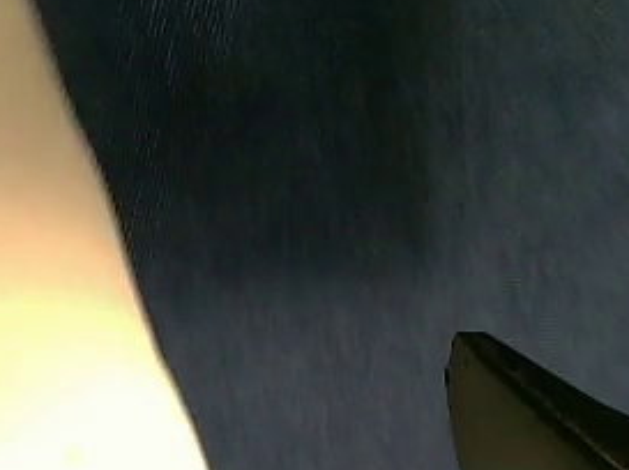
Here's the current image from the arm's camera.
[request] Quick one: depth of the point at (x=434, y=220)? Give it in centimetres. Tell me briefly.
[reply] The point at (x=434, y=220) is at a depth of 15.9 cm.
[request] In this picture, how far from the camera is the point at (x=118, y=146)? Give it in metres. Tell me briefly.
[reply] The point at (x=118, y=146) appears at a camera distance of 0.147 m.
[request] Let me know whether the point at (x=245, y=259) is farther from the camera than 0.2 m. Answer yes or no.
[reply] No
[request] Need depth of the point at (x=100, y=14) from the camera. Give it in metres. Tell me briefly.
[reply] Along the camera's viewing axis, the point at (x=100, y=14) is 0.130 m out.
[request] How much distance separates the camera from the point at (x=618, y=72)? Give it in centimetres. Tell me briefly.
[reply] The point at (x=618, y=72) is at a depth of 14.0 cm.
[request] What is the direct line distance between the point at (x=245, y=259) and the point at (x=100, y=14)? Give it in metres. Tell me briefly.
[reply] The point at (x=245, y=259) and the point at (x=100, y=14) are 0.054 m apart.
